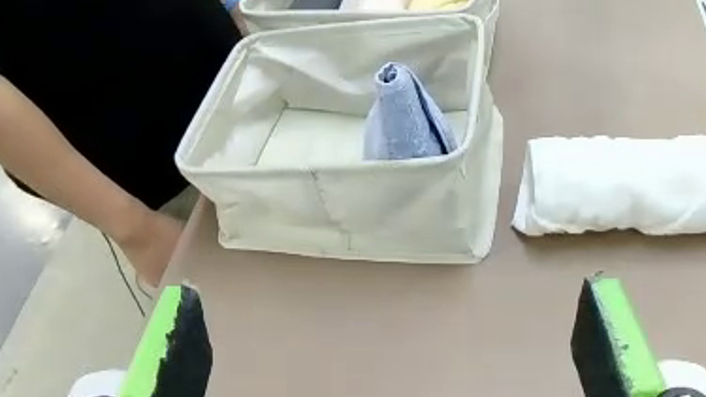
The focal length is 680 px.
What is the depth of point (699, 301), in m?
0.542
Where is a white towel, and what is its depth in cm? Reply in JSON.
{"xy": [659, 187], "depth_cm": 56.2}
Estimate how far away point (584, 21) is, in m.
0.868
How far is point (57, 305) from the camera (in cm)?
148.0
